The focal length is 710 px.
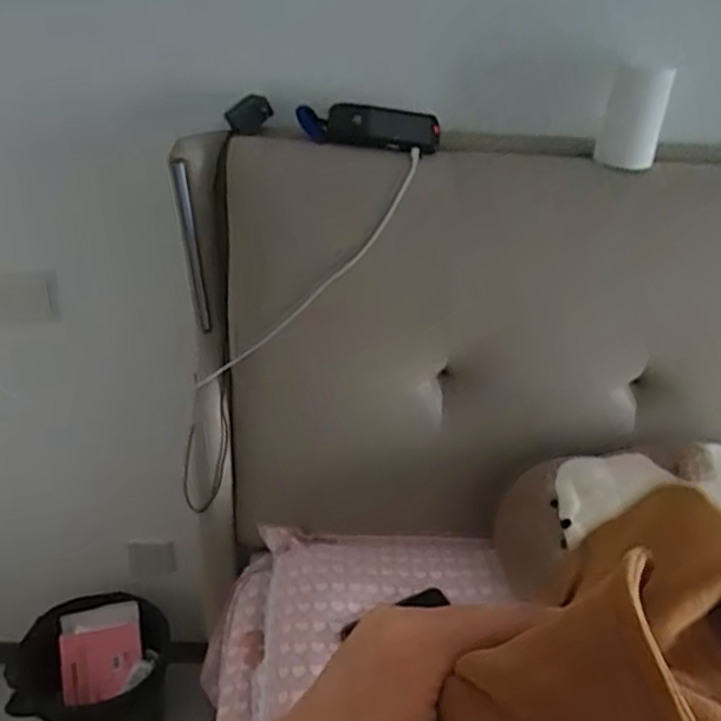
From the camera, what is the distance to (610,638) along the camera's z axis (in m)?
0.187

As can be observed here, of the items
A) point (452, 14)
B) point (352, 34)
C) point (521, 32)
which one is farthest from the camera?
point (521, 32)

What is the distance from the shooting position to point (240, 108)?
0.952 metres

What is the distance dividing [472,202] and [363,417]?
337mm

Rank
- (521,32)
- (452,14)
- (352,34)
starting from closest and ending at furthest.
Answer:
(352,34) < (452,14) < (521,32)

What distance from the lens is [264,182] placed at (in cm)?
101.1

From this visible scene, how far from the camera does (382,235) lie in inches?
37.20

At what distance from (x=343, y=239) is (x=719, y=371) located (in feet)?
1.963

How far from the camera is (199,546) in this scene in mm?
1396

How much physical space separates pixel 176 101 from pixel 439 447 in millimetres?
606

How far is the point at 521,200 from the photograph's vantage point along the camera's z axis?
3.201 feet

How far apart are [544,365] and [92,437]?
2.862ft

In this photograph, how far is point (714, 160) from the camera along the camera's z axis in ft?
3.240

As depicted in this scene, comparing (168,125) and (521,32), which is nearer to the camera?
(168,125)

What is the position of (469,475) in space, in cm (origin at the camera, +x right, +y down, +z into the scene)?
(16.9, 17.8, 109.4)

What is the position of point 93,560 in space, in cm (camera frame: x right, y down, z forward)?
(-52.3, 39.3, 138.6)

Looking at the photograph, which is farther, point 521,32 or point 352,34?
point 521,32

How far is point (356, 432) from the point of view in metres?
1.033

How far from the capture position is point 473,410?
3.434 ft

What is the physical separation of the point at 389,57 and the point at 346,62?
80mm

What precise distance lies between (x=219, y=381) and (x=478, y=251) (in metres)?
0.411

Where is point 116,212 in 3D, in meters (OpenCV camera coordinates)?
(-0.385, -0.234, 1.115)
